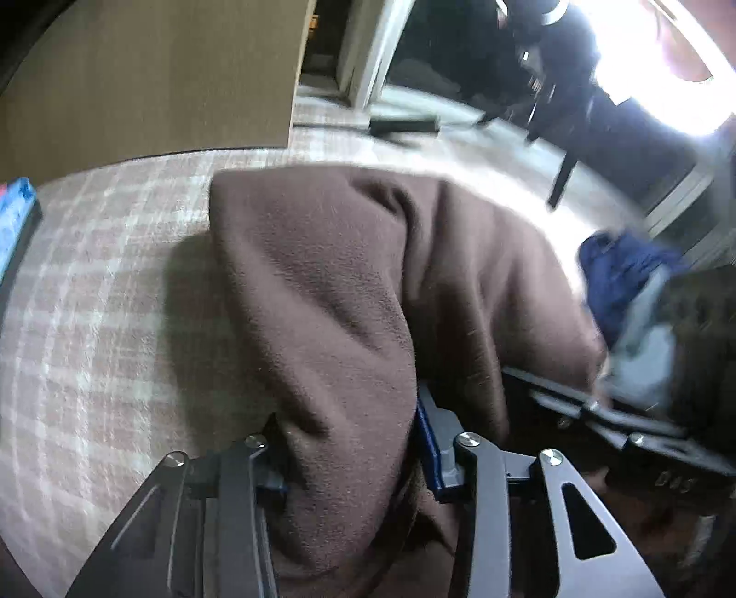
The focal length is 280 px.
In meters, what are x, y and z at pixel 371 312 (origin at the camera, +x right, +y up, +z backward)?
(0.003, 0.000, -0.099)

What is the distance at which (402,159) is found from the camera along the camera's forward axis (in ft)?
0.817

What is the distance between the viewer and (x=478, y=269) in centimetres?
12.2

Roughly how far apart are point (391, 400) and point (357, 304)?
35 mm

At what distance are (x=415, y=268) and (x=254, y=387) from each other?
0.100 meters

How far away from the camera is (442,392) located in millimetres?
113

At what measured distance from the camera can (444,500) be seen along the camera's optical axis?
66mm

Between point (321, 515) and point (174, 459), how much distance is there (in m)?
0.048

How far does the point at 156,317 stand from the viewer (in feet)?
0.432

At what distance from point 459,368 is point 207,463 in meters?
0.100

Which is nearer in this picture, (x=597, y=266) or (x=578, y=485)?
(x=578, y=485)

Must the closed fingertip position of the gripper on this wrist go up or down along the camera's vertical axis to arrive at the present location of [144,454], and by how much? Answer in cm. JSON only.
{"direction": "down", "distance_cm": 3.9}

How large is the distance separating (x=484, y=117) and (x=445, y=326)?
35.7cm

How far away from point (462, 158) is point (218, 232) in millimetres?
289

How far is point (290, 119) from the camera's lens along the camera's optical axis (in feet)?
0.627

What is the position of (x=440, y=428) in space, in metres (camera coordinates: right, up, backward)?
(0.025, -0.039, -0.086)

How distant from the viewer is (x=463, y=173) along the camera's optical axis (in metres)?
0.269

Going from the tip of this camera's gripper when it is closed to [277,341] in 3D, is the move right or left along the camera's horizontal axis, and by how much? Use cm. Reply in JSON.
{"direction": "left", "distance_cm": 2.7}

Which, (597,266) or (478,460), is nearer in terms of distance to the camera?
(478,460)

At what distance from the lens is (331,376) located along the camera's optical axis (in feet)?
0.286

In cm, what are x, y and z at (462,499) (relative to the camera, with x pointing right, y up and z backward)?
(2.9, -5.5, -6.7)

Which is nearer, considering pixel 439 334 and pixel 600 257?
pixel 439 334

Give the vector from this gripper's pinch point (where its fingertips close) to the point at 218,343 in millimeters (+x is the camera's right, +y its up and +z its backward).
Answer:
(-80, 17, -10)

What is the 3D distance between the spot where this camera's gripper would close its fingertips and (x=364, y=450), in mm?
52

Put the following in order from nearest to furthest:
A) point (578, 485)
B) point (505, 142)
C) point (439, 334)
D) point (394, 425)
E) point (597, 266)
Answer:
point (578, 485)
point (394, 425)
point (439, 334)
point (597, 266)
point (505, 142)

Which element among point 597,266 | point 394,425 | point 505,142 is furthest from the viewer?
point 505,142

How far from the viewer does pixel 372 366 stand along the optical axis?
0.093m
